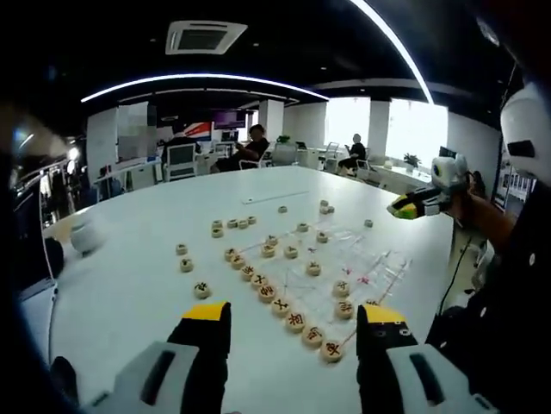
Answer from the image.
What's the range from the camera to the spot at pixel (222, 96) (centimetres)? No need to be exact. Approximately 447 centimetres.
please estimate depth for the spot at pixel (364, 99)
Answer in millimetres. 3746 millimetres from the camera.
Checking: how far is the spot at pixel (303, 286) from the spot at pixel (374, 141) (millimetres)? approx 4863 millimetres
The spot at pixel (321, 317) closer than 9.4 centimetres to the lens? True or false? False.
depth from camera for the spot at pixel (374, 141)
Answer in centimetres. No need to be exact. Maybe 401 centimetres.
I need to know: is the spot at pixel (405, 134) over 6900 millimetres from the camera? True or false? False.
